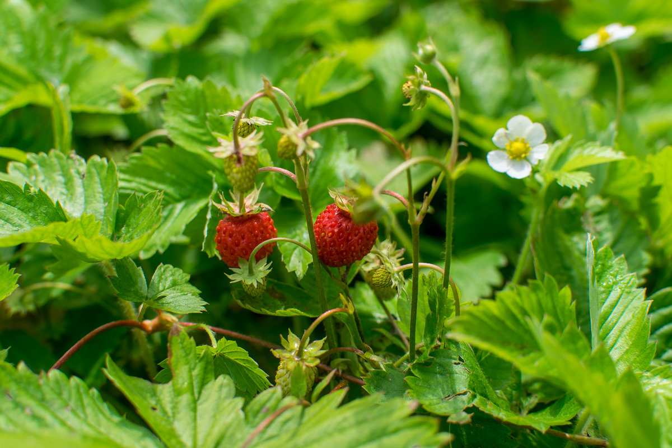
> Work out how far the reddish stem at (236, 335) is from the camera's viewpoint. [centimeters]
14.1 cm
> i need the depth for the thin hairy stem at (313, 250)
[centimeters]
12.9 cm
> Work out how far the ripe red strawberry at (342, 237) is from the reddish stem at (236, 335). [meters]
0.033 m
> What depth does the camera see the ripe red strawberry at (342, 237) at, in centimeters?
12.9 cm
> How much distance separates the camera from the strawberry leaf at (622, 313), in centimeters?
13.5 cm
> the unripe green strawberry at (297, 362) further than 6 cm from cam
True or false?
True
